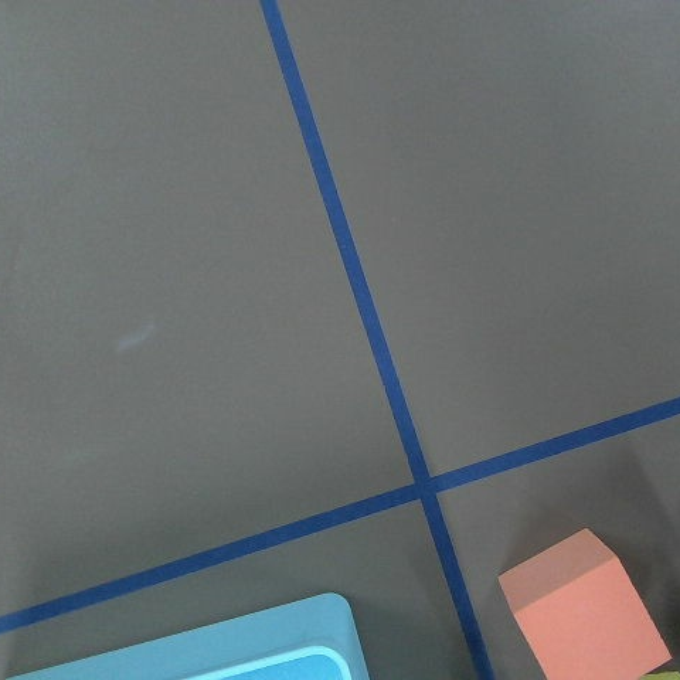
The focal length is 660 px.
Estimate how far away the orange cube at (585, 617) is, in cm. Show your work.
Real size ≈ 6.0 cm
Endpoints: (530, 647), (635, 590)
Apparent size = √((635 − 530)² + (647 − 590)²) = 119 px
Distance from the camera = focal length × real size / apparent size = 660 × 6.0 / 119 = 33.3 cm
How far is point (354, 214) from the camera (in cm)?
39.8
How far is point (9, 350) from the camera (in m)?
0.396
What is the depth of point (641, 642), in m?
0.331
